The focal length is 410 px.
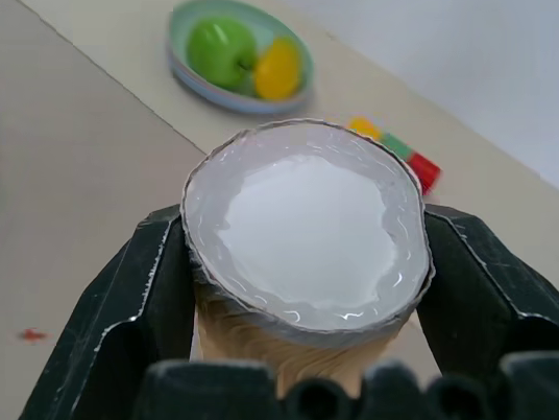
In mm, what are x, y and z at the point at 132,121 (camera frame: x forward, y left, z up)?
(419, 152, 91)

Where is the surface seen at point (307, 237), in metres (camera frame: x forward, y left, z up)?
(0.088, -0.006, -0.006)

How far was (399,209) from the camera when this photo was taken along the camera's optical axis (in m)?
0.093

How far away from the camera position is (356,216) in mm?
92

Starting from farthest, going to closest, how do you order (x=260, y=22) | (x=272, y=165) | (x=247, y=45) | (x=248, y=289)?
(x=260, y=22)
(x=247, y=45)
(x=272, y=165)
(x=248, y=289)

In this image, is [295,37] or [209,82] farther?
[295,37]

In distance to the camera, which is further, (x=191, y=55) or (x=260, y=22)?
(x=260, y=22)

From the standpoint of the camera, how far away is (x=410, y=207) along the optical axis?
92 millimetres

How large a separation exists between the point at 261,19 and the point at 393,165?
1.753 feet

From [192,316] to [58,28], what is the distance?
51.2 centimetres

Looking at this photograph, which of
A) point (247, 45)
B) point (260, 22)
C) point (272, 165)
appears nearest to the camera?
point (272, 165)

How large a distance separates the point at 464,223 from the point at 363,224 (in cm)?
2.0

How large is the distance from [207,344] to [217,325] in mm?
14

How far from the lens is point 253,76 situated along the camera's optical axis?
1.507 feet

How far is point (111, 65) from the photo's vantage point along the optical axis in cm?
46.0

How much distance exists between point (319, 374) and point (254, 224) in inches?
1.27

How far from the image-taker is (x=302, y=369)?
0.252 ft

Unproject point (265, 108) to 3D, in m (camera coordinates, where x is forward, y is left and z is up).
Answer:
(0.466, 0.016, 0.116)

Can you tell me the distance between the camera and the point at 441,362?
8.0 cm

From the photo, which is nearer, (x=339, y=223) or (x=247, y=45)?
(x=339, y=223)

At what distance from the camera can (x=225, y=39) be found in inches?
16.82

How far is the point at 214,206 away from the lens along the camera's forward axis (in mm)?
90

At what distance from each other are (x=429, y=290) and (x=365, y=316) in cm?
1.8
